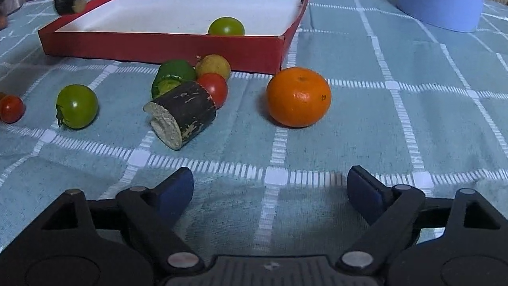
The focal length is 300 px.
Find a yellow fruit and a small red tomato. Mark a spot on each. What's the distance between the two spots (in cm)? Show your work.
Yellow fruit: pixel (213, 64), depth ≈ 22.2 cm
Small red tomato: pixel (215, 85), depth ≈ 20.5 cm
Difference across the image ≈ 1.8 cm
Depth difference = 22.2 − 20.5 = 1.7 cm
Distance = √(difference across the image² + depth difference²) = √(1.8² + 1.7²) = 2.5 cm
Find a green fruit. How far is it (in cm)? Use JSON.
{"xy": [76, 103], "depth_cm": 18.1}
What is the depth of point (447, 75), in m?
0.257
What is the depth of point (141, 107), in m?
0.215
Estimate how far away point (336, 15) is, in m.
0.377
